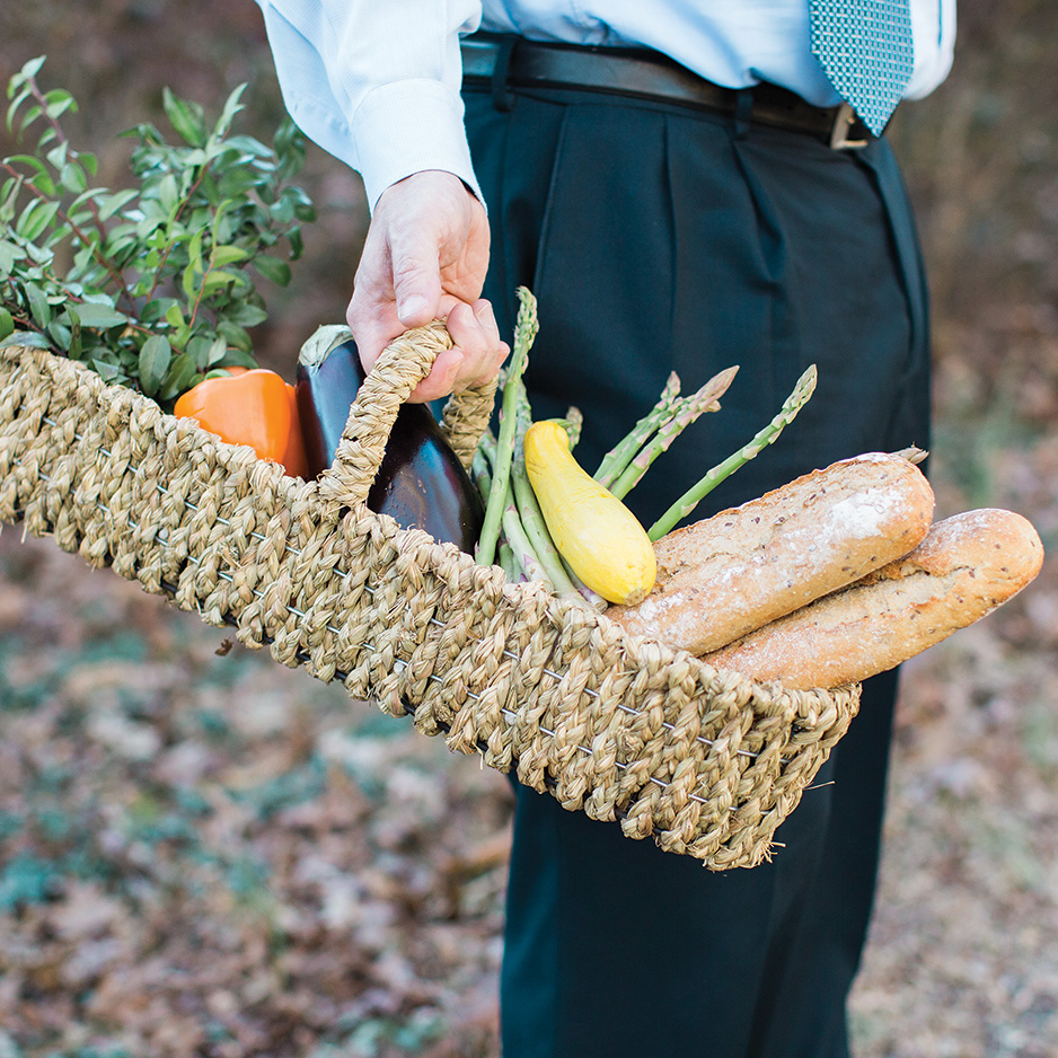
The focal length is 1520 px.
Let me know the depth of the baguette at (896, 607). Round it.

97 cm

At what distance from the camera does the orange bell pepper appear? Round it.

107 cm

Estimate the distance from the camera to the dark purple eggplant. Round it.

105 cm

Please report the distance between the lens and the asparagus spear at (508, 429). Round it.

110 cm

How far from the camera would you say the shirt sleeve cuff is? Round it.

104 cm

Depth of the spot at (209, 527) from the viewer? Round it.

101 cm

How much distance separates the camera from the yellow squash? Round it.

100 cm

